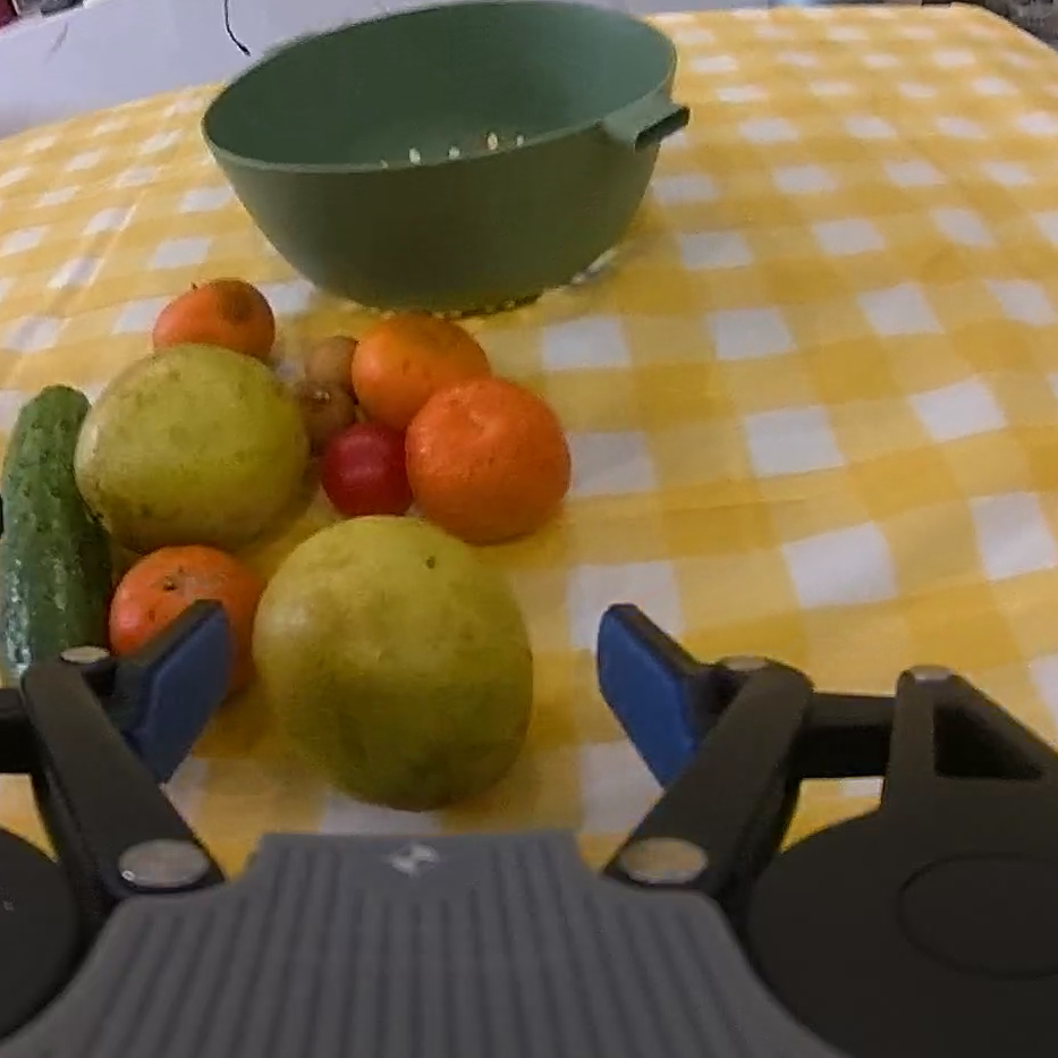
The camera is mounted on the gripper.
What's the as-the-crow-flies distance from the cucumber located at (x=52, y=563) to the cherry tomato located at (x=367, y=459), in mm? Estimated: 98 millimetres.
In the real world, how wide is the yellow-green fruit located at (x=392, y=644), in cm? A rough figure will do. Probably around 6 centimetres.
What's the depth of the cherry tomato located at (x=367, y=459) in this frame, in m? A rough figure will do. 0.25 metres.
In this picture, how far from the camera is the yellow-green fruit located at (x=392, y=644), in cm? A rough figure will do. 16 centimetres from the camera.
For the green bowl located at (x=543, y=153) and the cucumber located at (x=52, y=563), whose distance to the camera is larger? The green bowl is the farther one.
